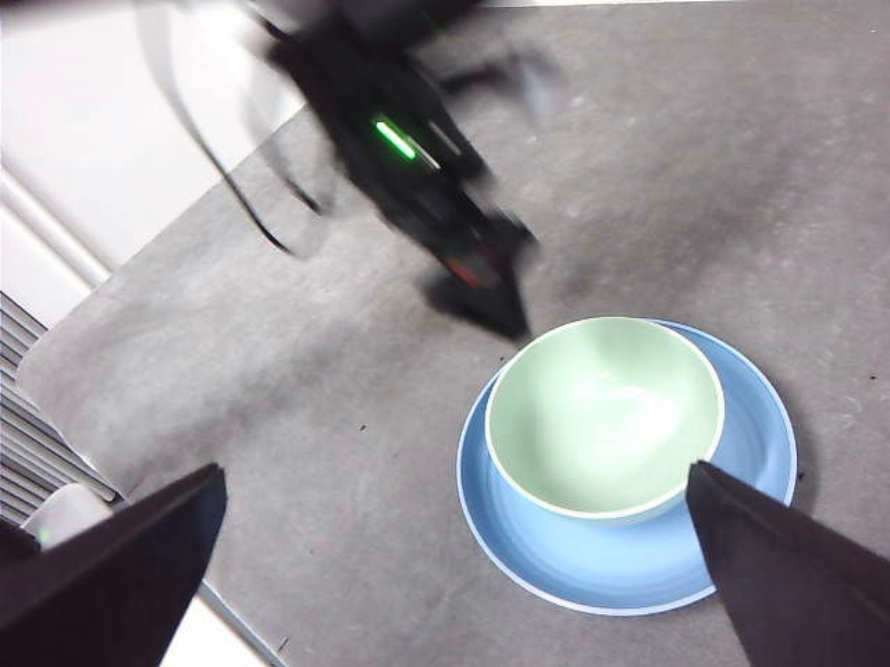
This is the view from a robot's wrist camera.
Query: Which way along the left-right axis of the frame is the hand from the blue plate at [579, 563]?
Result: Left.
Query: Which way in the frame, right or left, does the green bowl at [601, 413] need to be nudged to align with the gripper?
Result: Left.
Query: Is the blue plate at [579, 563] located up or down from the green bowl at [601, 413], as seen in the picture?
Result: Down.
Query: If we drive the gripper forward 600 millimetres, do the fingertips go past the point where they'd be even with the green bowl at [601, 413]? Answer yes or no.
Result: Yes.
